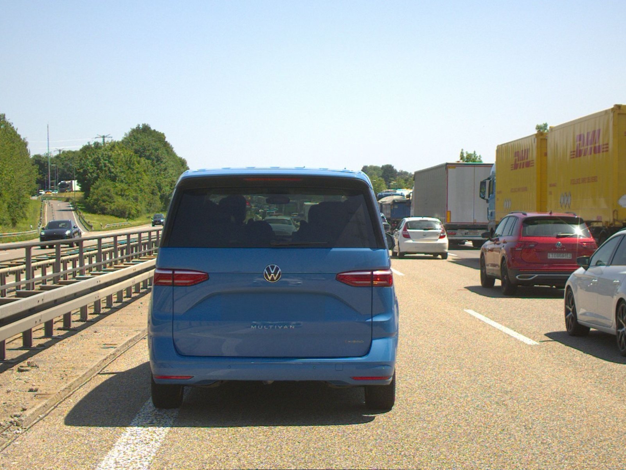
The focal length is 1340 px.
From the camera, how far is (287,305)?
31.5ft

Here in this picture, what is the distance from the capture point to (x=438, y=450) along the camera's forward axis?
8.81 m

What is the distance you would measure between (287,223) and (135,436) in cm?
183

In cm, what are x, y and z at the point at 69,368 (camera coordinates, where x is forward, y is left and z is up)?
(1266, 230, -125)

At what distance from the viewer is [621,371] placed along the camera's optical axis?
1359cm

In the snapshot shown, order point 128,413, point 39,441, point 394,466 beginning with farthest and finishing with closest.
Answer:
1. point 128,413
2. point 39,441
3. point 394,466

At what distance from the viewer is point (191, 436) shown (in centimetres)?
939

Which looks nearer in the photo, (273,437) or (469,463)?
(469,463)

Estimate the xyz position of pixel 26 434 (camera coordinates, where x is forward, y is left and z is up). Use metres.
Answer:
(9.13, 1.96, -1.35)

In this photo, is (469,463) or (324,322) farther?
(324,322)

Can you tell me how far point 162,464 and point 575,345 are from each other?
9.11m

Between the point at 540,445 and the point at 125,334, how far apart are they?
8.39 meters

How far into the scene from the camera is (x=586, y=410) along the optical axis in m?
10.7

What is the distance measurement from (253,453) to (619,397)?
4.17 metres

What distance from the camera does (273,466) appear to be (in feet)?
27.1

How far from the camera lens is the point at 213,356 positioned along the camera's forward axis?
9617 millimetres

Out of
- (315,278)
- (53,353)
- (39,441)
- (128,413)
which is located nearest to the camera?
(39,441)

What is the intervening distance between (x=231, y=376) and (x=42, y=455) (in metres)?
1.55

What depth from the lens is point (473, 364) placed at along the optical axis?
14091 mm

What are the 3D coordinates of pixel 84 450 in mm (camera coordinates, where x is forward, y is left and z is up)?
(8698, 1485, -1389)

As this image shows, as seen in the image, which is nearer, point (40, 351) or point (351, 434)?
point (351, 434)

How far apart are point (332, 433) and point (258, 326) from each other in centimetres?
92

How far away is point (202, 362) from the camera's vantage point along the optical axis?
9.64 meters
